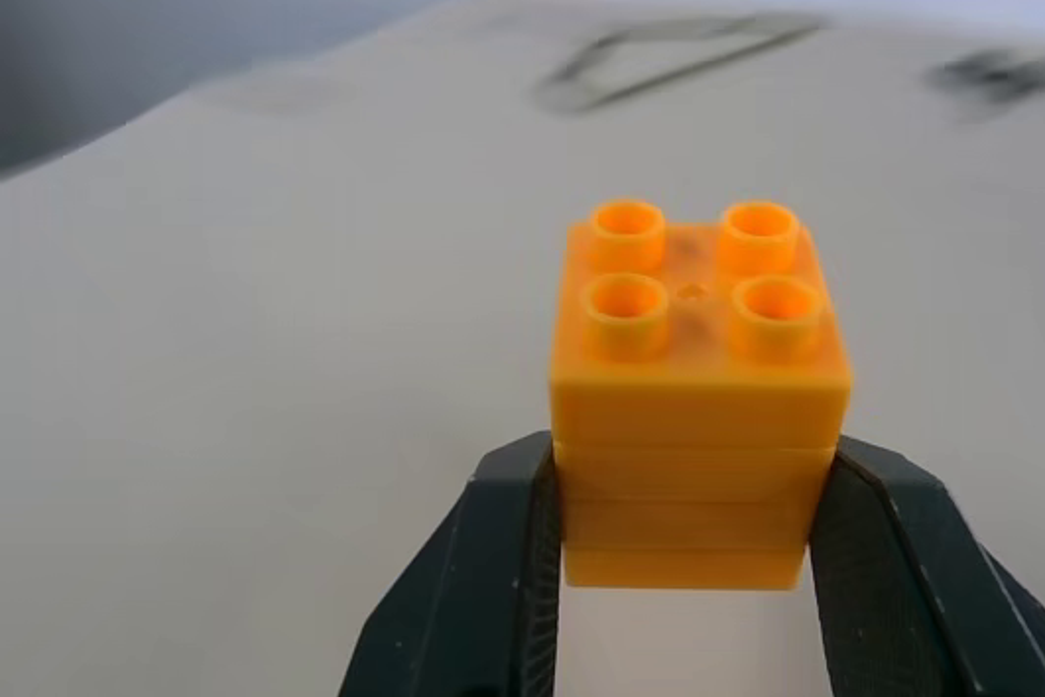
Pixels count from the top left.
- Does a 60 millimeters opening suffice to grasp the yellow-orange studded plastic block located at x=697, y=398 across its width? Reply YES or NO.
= YES
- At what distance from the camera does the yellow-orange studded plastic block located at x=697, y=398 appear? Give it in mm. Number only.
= 81
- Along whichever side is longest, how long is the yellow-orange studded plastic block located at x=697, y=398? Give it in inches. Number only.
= 1.8
